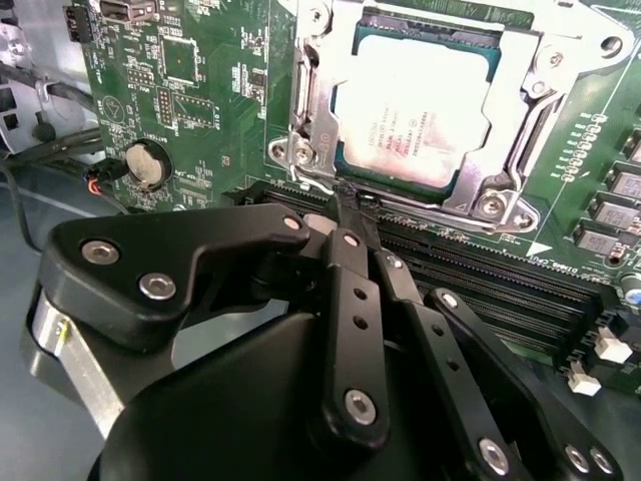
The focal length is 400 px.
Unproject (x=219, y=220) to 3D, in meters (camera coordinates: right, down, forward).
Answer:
(-0.024, -0.004, 0.097)

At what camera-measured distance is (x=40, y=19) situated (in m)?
0.19

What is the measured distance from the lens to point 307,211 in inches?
6.40

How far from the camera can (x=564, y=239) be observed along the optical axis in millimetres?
136

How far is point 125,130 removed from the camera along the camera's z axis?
18.5 centimetres

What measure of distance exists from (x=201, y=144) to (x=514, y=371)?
14.4 centimetres

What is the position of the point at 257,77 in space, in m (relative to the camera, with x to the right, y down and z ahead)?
(-0.022, -0.059, 0.146)

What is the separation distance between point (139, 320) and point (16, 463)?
0.10 metres

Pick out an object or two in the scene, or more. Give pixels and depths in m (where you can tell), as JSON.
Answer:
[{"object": "green circuit board", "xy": [201, 90], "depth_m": 0.158}, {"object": "thin square silver cpu cover", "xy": [506, 107], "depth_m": 0.116}, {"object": "thin bright lever wire", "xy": [318, 182]}]

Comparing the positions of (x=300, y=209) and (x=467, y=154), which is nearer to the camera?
(x=467, y=154)

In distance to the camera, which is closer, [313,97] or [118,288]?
[118,288]

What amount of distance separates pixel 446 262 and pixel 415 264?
1.2 centimetres

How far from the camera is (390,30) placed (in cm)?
11.6

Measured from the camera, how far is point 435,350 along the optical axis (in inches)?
3.40

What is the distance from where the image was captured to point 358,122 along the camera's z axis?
0.13 metres

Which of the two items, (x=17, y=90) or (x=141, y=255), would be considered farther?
(x=17, y=90)

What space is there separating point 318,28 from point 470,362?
10.7cm

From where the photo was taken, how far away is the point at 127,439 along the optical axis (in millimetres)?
50
